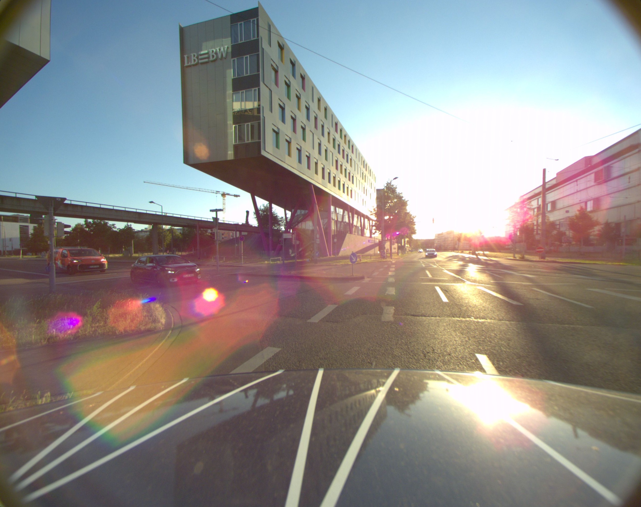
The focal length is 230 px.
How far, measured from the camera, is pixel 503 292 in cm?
797

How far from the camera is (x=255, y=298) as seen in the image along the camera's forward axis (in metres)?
8.13

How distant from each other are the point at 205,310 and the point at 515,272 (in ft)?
51.2

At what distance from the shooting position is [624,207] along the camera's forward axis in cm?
5176

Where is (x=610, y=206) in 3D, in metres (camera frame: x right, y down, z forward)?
(71.20, -12.18, 55.58)

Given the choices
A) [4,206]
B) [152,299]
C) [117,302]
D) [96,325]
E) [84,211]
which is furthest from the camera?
[84,211]

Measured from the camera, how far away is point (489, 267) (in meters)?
16.0

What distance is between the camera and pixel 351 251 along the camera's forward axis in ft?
177

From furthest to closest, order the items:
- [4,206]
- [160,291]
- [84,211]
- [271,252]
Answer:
[271,252], [84,211], [4,206], [160,291]

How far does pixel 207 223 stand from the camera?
42.7 metres

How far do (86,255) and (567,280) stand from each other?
97.5 ft

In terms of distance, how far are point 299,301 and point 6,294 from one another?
12386 millimetres

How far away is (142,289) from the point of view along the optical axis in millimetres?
10406

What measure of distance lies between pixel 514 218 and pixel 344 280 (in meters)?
23.9

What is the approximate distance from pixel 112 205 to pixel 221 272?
2519 centimetres

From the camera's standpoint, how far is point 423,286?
387 inches

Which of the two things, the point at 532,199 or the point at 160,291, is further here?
the point at 532,199

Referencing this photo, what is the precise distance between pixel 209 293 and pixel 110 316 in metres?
3.52

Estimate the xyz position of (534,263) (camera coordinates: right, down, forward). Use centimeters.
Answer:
(1754, 62, 1859)

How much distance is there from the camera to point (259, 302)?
7.57 meters

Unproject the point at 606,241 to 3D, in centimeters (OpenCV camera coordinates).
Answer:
(7237, -367, 5732)

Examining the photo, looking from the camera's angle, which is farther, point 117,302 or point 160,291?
point 160,291

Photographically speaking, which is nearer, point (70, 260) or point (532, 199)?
point (70, 260)
